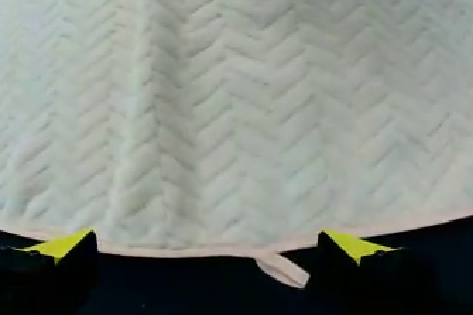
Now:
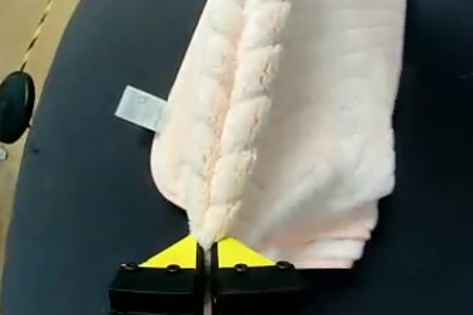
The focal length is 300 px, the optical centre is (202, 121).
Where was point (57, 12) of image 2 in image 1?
out of view
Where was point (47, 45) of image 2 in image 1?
out of view
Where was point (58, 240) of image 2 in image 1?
hidden
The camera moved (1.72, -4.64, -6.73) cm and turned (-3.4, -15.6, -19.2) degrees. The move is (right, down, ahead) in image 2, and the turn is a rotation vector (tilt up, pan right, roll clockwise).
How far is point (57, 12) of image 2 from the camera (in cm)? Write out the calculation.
Same point in image 1: out of view, so can't triangulate
Depth by eye ≈ 157.8 cm
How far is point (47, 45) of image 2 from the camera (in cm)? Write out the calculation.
Same point in image 1: out of view, so can't triangulate
Depth by eye ≈ 152.9 cm
